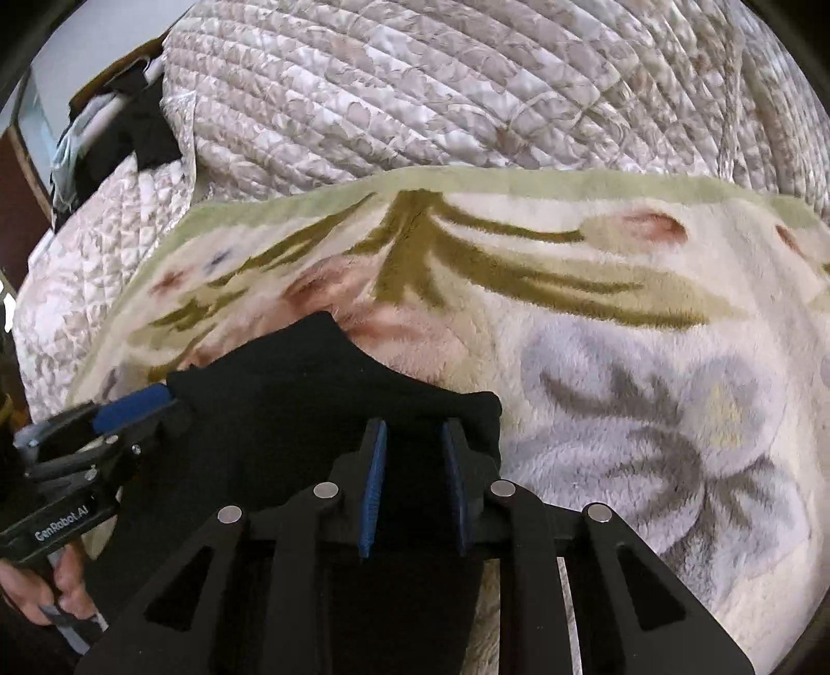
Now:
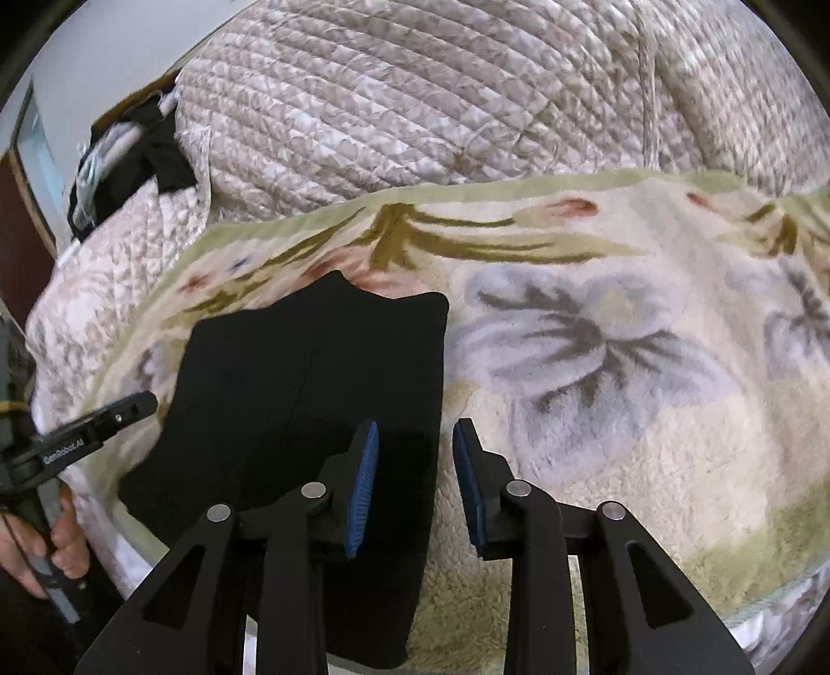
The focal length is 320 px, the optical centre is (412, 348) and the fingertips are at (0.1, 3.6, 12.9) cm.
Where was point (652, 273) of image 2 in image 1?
[757, 355]
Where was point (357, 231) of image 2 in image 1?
[363, 230]
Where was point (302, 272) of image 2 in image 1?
[285, 289]
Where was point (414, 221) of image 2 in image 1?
[443, 219]
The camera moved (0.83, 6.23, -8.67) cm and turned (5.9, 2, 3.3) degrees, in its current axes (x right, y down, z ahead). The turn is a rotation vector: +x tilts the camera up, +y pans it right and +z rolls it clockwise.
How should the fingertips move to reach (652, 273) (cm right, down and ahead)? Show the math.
In image 1: (757, 355)
Lens distortion: too large to triangulate
Estimated depth ≈ 19.4 cm
Right of the camera ≈ 18.9 cm
Down from the camera ≈ -5.9 cm
From the fingertips = (right, down, depth) − fingertips = (18.9, -5.9, 19.4) − (0.1, 3.6, 12.9) = (18.8, -9.5, 6.5) cm
Is that point where the fingertips would close? no
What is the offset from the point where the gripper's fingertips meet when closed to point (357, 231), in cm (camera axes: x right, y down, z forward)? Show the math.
In image 1: (363, 230)
Lens distortion: small
Without the rotation = (363, 230) rotated by (-5.9, -2, -3.3) degrees = (348, 269)
Shift in y = 269 − 231 = 38 px
Pixels from centre = 269 − 348 = -79 px
Depth = (focal length × move down − pixels from centre × move ahead) ÷ shift = (320 × 6.23 − (-79) × (-8.67)) ÷ 38 = (1993.6 − 684.93) ÷ 38 = 1308.67 ÷ 38 = 34.4 cm
Right of the camera ≈ -6.3 cm
Down from the camera ≈ -13.4 cm
From the fingertips = (right, down, depth) − fingertips = (-6.3, -13.4, 34.4) − (0.1, 3.6, 12.9) = (-6.4, -17.0, 21.5) cm
Is that point where the fingertips would close? no
